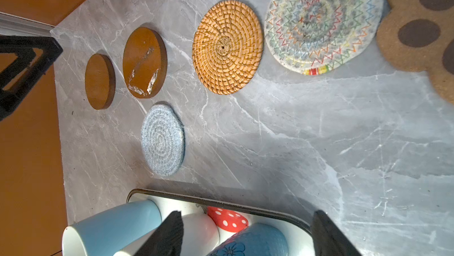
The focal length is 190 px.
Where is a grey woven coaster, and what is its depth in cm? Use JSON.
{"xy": [162, 132], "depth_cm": 30.7}
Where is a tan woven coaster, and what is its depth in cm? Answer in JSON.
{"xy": [227, 43], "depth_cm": 23.5}
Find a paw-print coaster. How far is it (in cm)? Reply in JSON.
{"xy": [451, 30], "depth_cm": 13.7}
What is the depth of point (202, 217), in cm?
25.5
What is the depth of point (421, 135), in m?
0.151
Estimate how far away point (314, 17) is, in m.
0.181
